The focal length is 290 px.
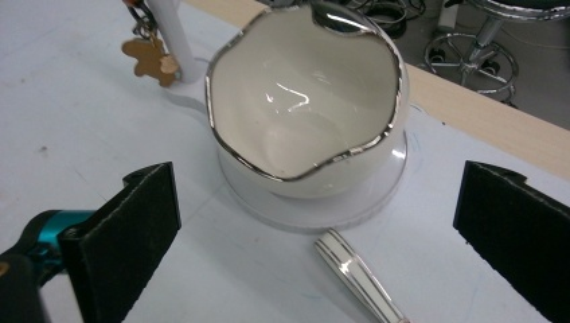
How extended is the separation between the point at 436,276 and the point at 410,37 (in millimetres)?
1389

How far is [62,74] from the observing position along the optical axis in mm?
331

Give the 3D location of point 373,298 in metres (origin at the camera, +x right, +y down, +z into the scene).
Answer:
(0.059, 0.091, 0.193)

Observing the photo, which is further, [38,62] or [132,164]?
[38,62]

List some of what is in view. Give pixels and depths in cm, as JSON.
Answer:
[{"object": "small brown gingerbread charm", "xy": [148, 57], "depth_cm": 25.8}]

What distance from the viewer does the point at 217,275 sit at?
0.213 meters

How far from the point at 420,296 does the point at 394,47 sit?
16.6 centimetres

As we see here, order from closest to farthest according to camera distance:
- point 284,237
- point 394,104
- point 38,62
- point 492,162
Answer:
point 394,104 < point 284,237 < point 492,162 < point 38,62

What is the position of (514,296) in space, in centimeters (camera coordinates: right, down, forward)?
(15.8, 9.3, 19.9)

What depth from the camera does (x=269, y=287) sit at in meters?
0.208

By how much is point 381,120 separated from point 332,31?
0.063m

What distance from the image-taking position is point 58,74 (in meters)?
0.331

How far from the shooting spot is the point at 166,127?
286mm

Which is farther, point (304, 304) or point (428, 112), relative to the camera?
point (428, 112)

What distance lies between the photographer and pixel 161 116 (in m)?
0.293

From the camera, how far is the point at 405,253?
21.6 centimetres

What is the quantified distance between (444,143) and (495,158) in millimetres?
43

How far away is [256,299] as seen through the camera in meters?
0.204
